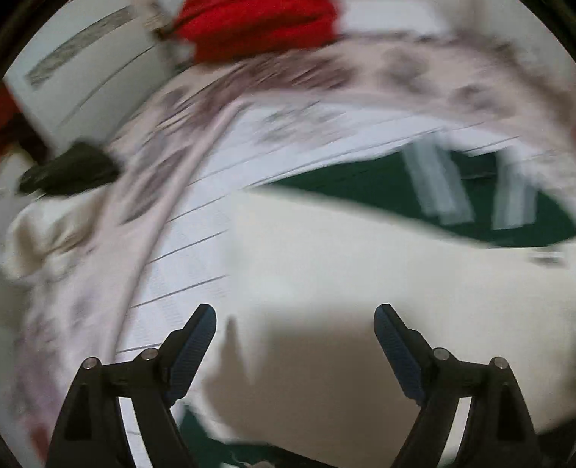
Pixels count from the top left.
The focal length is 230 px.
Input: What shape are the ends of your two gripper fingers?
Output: Rounded at the tips
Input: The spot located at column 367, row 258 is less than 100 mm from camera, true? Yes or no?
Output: No
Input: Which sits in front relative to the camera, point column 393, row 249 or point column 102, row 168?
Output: point column 393, row 249
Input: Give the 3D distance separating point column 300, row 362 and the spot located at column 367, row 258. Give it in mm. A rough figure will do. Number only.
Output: 139
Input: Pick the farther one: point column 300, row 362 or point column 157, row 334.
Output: point column 157, row 334
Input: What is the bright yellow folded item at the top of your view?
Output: The folded item at the top is red, not yellow.
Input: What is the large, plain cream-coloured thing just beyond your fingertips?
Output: It is a piece of cloth, possibly a garment, lying spread out.
